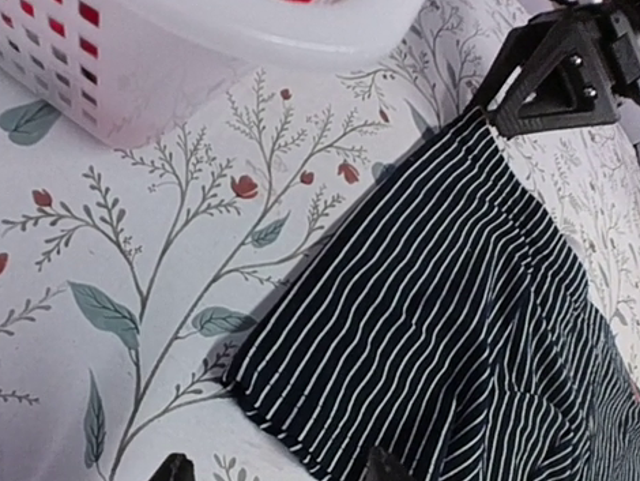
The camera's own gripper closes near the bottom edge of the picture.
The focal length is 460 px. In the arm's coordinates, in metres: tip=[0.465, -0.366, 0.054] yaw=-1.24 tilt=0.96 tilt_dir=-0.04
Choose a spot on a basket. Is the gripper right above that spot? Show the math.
Basket: at (110, 26)
Going straight down, the gripper lands at: (207, 461)
Offset right in the image ~ -0.054 m
Offset up in the image ~ 0.084 m
Image right, in the arm's axes = (cos(yaw), sin(yaw)) = (cos(-1.24), sin(-1.24)) = (0.325, -0.946)
Image up, in the arm's axes = (-sin(yaw), cos(yaw)) = (0.946, 0.325)
Move = offset right * image right + offset up * image up = -0.054 * (0.325, -0.946) + 0.084 * (0.946, 0.325) = (0.062, 0.078) m
Goal = tip + move = (0.465, -0.366) + (0.062, 0.078) = (0.527, -0.288) m
Length of the move = sqrt(0.062**2 + 0.078**2) = 0.100 m
Lined up (within 0.02 m)? 0.100 >= 0.02, so no
